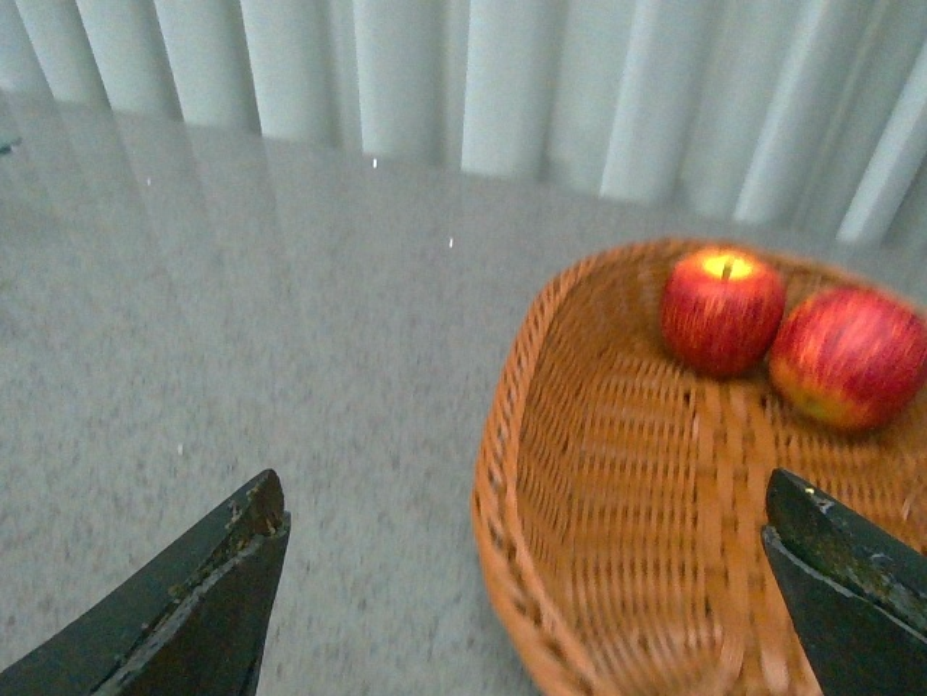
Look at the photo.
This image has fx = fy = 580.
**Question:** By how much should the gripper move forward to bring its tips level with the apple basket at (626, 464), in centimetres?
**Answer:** 15.3 cm forward.

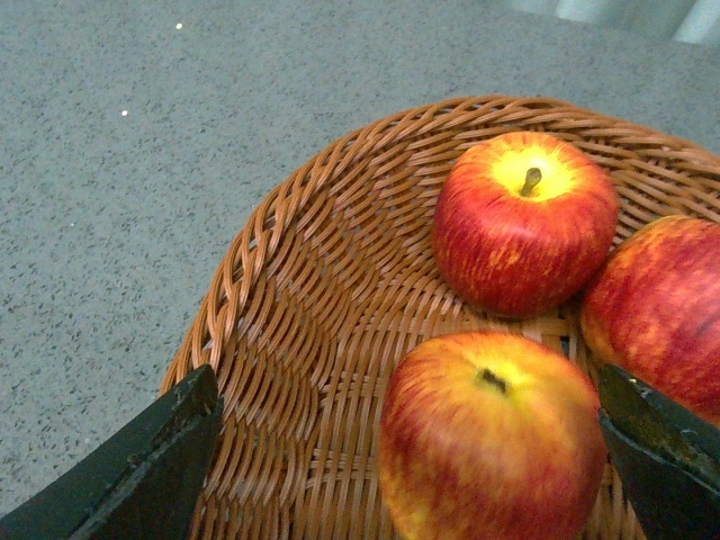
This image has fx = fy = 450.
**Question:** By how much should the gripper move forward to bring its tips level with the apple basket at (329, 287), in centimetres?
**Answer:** 8.9 cm forward.

